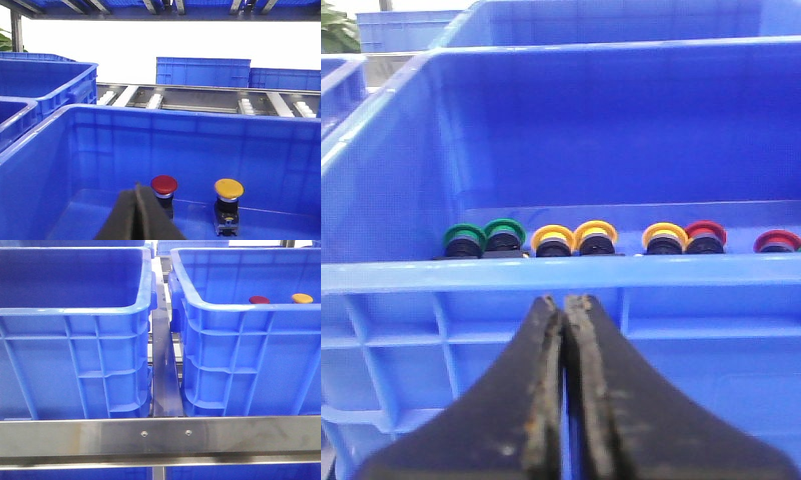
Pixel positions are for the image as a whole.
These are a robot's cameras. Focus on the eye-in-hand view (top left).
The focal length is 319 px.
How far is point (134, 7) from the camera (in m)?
1.773
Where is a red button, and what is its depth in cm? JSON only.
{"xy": [164, 185], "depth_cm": 45.5}
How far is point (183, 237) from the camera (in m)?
0.081
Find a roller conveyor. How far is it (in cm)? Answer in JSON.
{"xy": [203, 100], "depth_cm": 120.2}
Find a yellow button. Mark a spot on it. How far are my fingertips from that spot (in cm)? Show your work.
Where the fingertips would meet: at (137, 212), depth ~ 11.7 cm
Yellow button: at (228, 189), depth ~ 44.3 cm
Ahead = object depth - fingertip depth = 44.3 - 11.7 = 32.6 cm
Right of the fingertips ~ 13.4 cm
Down from the fingertips ~ 5.7 cm
Straight-line distance = sqrt(ahead**2 + right**2 + down**2) = sqrt(32.6**2 + 13.4**2 + 5.7**2) = 35.7 cm
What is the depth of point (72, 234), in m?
0.474
